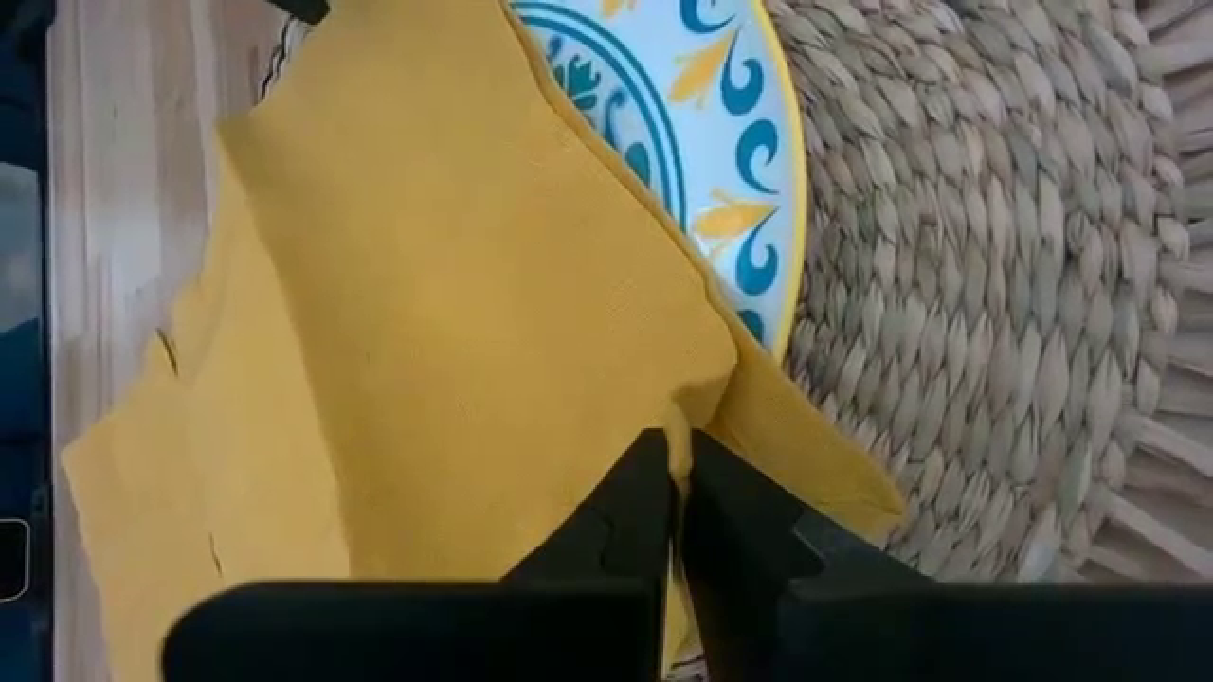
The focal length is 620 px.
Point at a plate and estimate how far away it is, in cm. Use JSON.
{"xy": [668, 65], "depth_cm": 14.7}
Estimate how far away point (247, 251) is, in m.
0.221
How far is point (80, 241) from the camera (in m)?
0.368
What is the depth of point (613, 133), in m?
0.158
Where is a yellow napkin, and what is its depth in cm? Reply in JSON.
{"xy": [452, 315], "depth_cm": 17.7}
